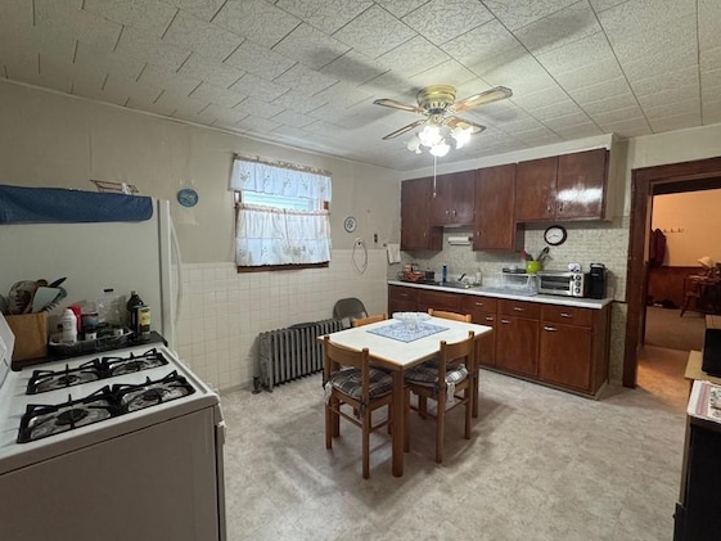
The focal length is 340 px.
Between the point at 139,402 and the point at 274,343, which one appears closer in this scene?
the point at 139,402

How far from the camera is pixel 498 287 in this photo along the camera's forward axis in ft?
13.6

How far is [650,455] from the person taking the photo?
7.60 ft

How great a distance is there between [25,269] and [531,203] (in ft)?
13.2

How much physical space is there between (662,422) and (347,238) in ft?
10.9

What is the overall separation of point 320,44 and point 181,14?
2.10 ft

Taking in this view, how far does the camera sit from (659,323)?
19.4ft

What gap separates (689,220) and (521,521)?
8.02 meters

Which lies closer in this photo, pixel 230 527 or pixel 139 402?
pixel 139 402

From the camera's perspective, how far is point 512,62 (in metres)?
1.93

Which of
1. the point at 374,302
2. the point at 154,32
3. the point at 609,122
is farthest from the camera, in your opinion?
the point at 374,302

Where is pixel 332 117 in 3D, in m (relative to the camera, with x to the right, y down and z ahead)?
(-0.23, -1.24, 2.74)

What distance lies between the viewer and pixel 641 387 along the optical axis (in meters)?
3.42

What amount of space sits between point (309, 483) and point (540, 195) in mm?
3378

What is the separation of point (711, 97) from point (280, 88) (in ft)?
9.62

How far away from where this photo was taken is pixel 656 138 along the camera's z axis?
10.5ft

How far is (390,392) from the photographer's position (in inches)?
86.2

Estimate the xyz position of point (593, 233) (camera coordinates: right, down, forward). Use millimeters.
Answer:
(2394, -383, 3553)

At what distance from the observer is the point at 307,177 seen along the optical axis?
3.66m

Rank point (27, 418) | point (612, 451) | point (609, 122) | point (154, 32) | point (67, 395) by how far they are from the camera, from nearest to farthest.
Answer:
point (27, 418) → point (67, 395) → point (154, 32) → point (612, 451) → point (609, 122)

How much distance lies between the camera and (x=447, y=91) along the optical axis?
2161 millimetres

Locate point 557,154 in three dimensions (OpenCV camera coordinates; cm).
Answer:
(200, -118, 350)

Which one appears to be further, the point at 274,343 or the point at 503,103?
the point at 274,343
